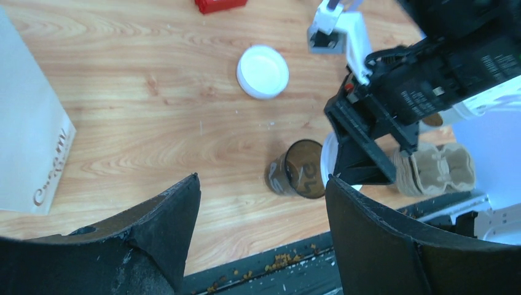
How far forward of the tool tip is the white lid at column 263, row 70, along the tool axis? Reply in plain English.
About 321 millimeters.
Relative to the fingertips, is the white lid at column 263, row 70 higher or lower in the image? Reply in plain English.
The white lid at column 263, row 70 is higher in the image.
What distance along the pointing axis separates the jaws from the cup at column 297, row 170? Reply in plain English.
About 190 millimeters.
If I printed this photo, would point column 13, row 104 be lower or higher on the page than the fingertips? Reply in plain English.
Point column 13, row 104 is higher in the photo.
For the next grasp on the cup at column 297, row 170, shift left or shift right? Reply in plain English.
Right, I think.
